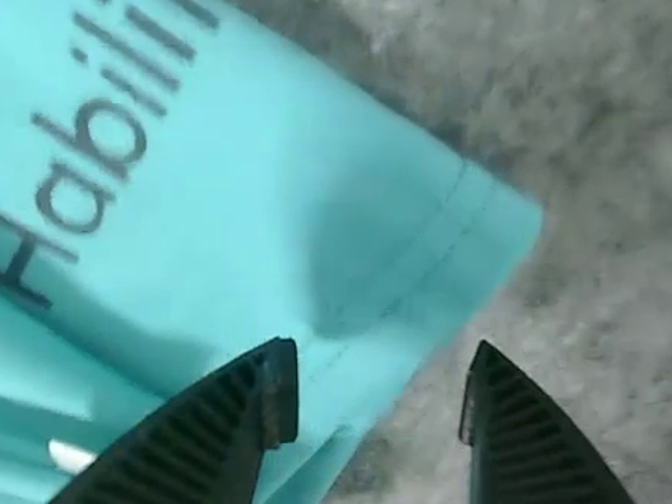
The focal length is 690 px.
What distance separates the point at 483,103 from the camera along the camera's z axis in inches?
5.08

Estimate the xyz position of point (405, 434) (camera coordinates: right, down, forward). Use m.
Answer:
(0.017, 0.043, 0.164)

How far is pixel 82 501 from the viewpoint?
87mm

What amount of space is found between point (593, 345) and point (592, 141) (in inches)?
1.83

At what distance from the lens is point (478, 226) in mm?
139

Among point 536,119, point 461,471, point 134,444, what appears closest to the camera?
point 134,444

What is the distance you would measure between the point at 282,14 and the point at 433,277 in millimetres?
60

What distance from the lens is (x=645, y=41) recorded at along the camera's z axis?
123 mm

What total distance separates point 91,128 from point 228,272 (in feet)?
0.13

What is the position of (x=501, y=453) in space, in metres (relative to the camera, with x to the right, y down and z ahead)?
(0.023, 0.028, 0.098)

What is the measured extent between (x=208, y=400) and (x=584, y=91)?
0.284ft

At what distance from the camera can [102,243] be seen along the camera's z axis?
0.470 feet

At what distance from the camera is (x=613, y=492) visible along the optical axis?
9.0 cm

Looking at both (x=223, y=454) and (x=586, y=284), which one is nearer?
(x=223, y=454)

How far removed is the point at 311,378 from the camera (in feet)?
0.51

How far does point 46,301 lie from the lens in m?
0.15

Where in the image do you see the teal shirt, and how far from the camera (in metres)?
(149,189), 0.138 metres

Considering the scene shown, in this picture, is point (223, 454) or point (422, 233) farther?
point (422, 233)
